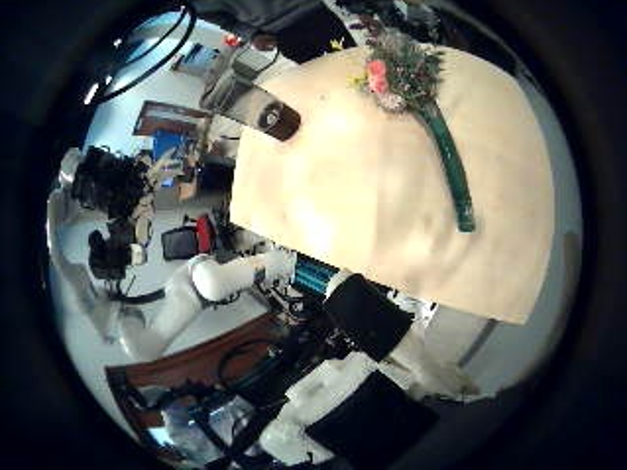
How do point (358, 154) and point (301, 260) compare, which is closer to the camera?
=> point (358, 154)
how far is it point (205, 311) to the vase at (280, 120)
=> 1.904m
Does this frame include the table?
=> yes
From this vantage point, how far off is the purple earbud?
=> no purple earbud in view
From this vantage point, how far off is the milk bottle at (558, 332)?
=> not in frame
